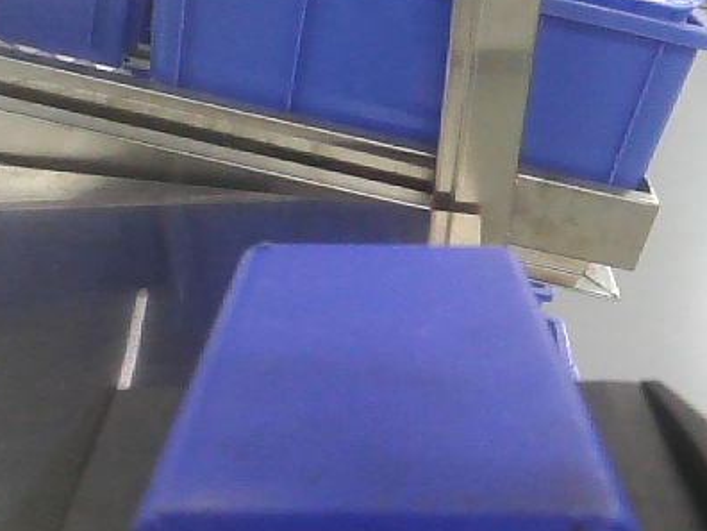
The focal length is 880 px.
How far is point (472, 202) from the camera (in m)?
0.707
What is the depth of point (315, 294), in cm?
10.5
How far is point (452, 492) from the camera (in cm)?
7.2
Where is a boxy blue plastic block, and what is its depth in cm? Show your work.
Location: (384, 483)
Endpoints: (163, 454), (606, 454)
Span in pixels = 606 − 163 = 443 px
Real span ≈ 3.8 cm
Depth = focal length × real span ÷ span in pixels = 880 × 3.8 ÷ 443 = 7.5 cm
